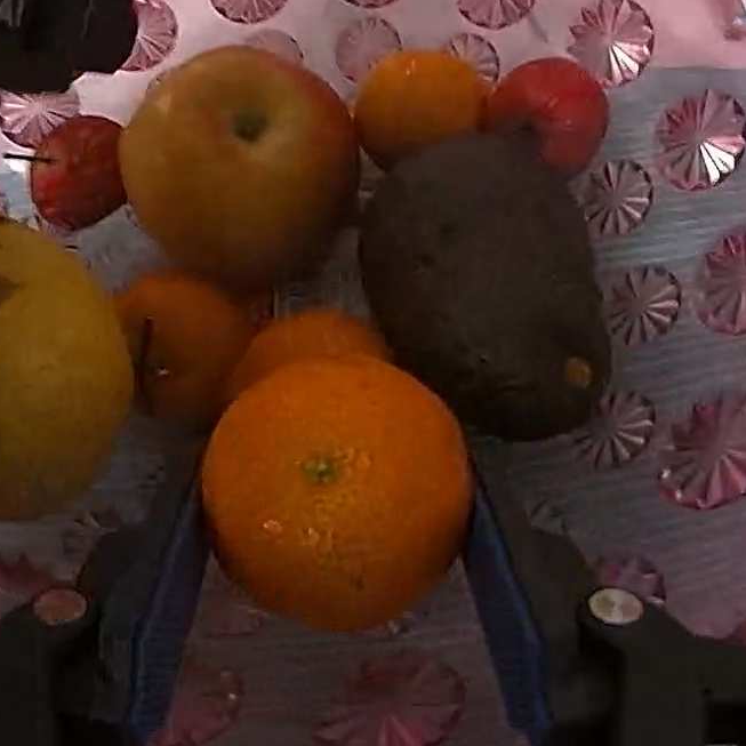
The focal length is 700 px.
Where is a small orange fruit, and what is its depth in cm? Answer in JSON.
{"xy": [339, 465], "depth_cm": 10.1}
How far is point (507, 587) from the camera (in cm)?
8.6
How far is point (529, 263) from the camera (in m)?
0.139
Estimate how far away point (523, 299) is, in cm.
13.6
